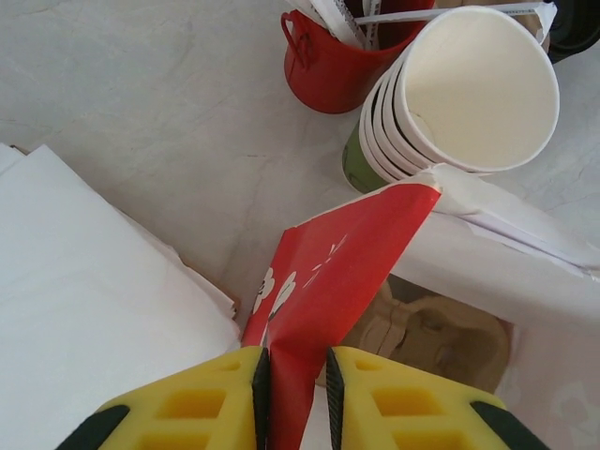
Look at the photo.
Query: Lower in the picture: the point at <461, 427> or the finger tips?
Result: the point at <461, 427>
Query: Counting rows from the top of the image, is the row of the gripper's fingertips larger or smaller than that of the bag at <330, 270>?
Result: larger
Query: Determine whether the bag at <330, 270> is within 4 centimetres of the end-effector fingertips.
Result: yes
